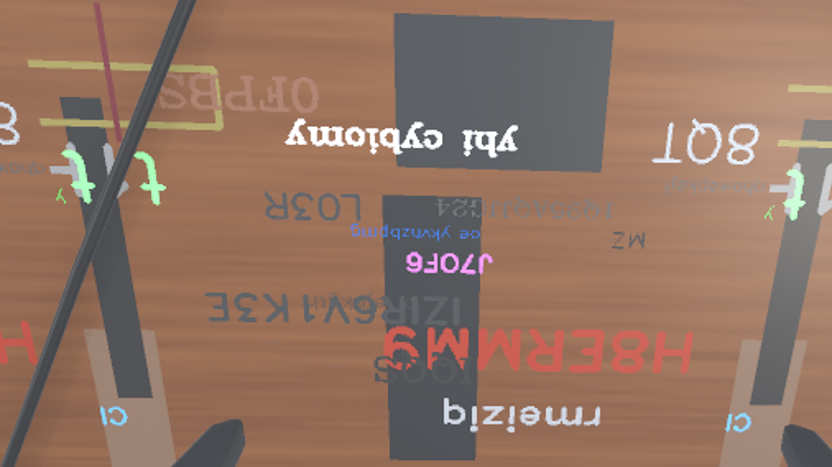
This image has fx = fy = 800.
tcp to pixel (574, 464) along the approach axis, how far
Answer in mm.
78 millimetres
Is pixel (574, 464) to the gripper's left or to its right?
right
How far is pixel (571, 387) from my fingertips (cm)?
9.4 centimetres
